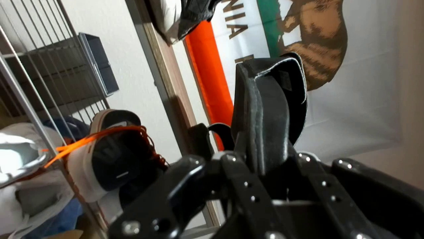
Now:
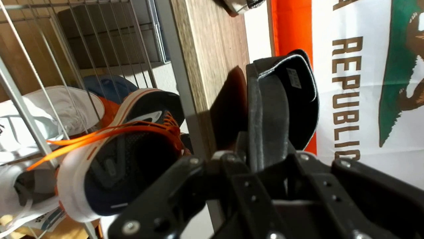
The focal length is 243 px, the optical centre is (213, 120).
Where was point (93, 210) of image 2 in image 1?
[102, 187]
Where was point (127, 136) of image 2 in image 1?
[111, 135]
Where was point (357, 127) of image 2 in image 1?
hidden
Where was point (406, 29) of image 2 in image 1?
[277, 46]
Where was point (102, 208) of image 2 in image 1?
[109, 181]
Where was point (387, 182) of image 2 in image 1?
on the gripper
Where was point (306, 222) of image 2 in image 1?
on the gripper
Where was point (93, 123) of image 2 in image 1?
hidden
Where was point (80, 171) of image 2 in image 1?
[86, 160]
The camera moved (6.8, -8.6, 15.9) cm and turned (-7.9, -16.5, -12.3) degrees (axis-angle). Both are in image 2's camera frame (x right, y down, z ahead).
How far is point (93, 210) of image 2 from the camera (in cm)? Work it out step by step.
Match in image 1: (102, 187)
Lens distortion: small
With the camera's turn undone = (102, 187) rotated by (7.9, 16.5, 12.3) degrees = (173, 133)
Disparity in x = 173 - 93 = 80 px
Pixels from centre = 173 - 213 = -40 px
Depth = (focal length × move right - pixels from centre × move ahead) / disparity = (243 × 6.8 - (-40) × 15.9) / 80 = (1652.4 - (-636)) / 80 = 2288.4 / 80 = 28.6 cm
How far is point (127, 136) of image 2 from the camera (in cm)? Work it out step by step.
Match in image 1: (111, 135)
Lens distortion: small
With the camera's turn undone = (111, 135) rotated by (7.9, 16.5, 12.3) degrees = (188, 88)
Disparity in x = 188 - 127 = 61 px
Pixels from centre = 188 - 213 = -25 px
Depth = (focal length × move right - pixels from centre × move ahead) / disparity = (243 × 6.8 - (-25) × 15.9) / 61 = (1652.4 - (-397.5)) / 61 = 2049.9 / 61 = 33.6 cm
